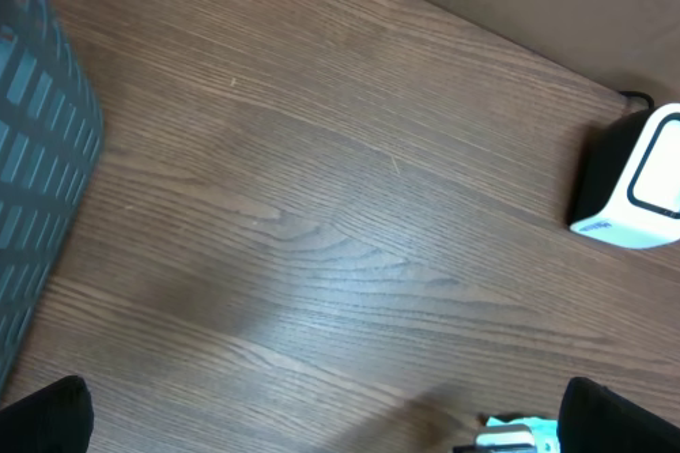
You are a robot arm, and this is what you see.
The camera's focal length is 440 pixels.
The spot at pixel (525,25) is 2.1 cm above the table.
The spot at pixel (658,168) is 7.5 cm above the table.
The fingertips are 31.6 cm off the table.
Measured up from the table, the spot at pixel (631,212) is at 6.2 cm.
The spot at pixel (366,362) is 0.0 cm above the table.
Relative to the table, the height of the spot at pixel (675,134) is 8.6 cm.
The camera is 41.2 cm above the table.
